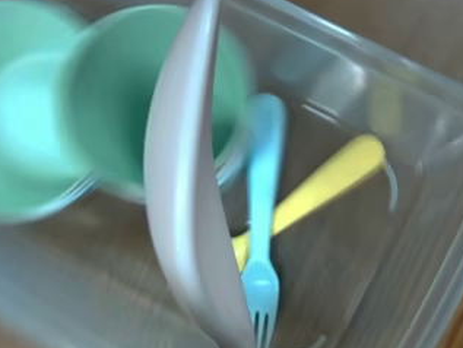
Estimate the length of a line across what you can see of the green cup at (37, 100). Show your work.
Real size ≈ 11.8 cm
Edge pixels: (30, 218), (44, 2)
Size in the image = √((44 − 30)² + (218 − 2)²) = 216 px
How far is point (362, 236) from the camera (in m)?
0.301
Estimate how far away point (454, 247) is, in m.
0.296
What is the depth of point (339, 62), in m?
0.305
